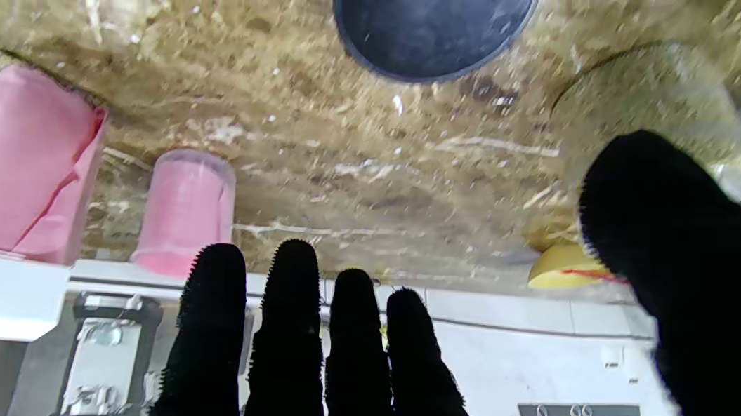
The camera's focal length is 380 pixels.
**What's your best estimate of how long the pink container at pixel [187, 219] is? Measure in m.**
0.088 m

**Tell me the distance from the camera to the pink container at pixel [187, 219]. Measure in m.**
0.250 m

